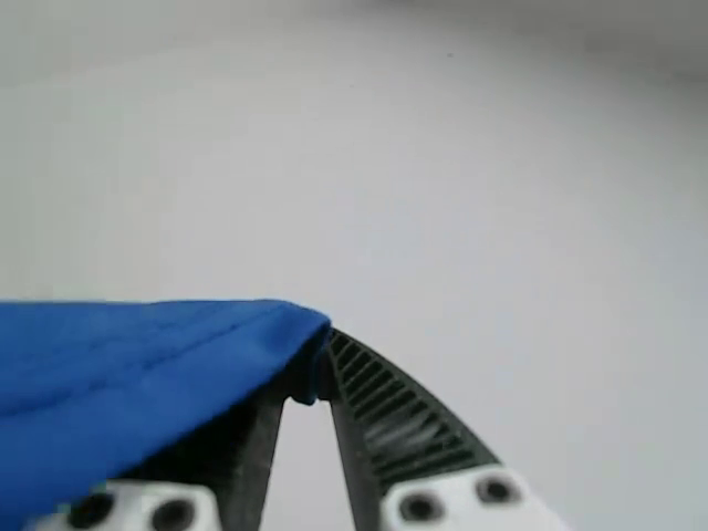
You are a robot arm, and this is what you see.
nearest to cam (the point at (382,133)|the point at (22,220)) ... The point at (22,220)
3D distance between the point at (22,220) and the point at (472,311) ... 43.4 centimetres
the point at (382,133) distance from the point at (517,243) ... 21.9 centimetres
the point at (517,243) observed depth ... 45.8 centimetres
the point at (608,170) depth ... 53.1 centimetres
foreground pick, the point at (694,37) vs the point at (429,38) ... The point at (694,37)
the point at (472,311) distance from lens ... 40.6 centimetres
